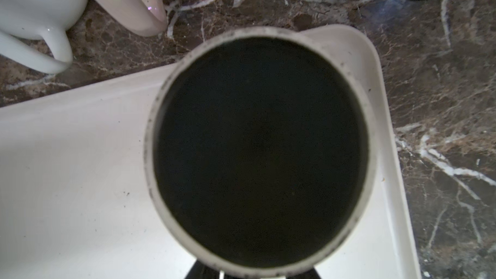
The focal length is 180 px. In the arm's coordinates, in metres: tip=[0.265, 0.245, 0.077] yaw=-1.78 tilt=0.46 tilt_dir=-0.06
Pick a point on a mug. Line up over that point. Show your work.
Mug: pixel (35, 10)
Spot straight below the gripper: (256, 204)
Gap right in the image ≈ -0.157 m
Gap up in the image ≈ 0.141 m
Image right, in the arm's axes = (cos(yaw), sin(yaw)) = (cos(-1.78), sin(-1.78)) = (-0.208, -0.978)
Image up, in the arm's axes = (-sin(yaw), cos(yaw)) = (0.978, -0.208)
Move = gap right * image right + gap up * image up = -0.157 * (-0.208, -0.978) + 0.141 * (0.978, -0.208) = (0.171, 0.124) m
New position = tip + move = (0.265, 0.245) + (0.171, 0.124) = (0.436, 0.369) m
Distance to move = sqrt(0.171^2 + 0.124^2) = 0.211 m
Lined up before the move (within 0.02 m)? 0.211 >= 0.02, so no
